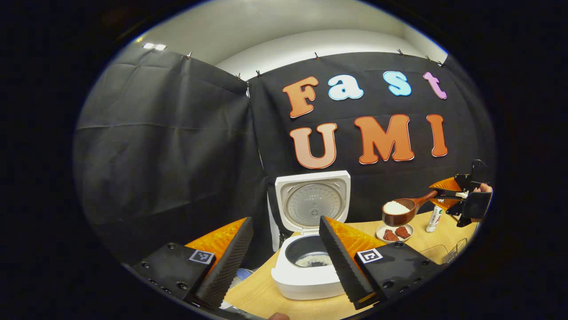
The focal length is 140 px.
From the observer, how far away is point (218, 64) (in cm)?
153.5

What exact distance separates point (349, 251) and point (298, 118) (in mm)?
1006

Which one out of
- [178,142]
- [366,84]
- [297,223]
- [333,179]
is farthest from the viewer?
[366,84]

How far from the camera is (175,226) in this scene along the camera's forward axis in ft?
1.43

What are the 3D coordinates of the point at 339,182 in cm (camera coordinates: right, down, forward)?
(17.4, 7.1, 40.3)

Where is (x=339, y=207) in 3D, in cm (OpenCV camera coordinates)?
(18.8, 17.2, 42.3)

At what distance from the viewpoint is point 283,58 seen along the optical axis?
1.04 metres

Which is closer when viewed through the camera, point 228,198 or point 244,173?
point 228,198

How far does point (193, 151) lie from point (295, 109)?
76.1cm

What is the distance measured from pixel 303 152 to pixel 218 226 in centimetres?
77.3

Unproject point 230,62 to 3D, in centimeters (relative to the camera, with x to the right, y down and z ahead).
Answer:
(-71.5, -156.1, 141.2)

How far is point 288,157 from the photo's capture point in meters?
1.07

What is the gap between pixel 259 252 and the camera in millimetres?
975

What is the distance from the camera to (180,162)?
0.54 meters

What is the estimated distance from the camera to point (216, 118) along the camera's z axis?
805 mm

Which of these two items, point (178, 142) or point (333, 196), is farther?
point (178, 142)

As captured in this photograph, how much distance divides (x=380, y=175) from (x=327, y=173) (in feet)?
1.76

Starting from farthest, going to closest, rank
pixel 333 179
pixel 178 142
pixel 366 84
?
pixel 366 84, pixel 178 142, pixel 333 179

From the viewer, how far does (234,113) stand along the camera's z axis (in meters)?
0.99

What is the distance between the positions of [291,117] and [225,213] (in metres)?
0.87

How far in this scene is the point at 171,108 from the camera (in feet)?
1.64

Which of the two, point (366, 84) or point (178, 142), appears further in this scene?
point (366, 84)

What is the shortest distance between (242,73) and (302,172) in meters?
1.40
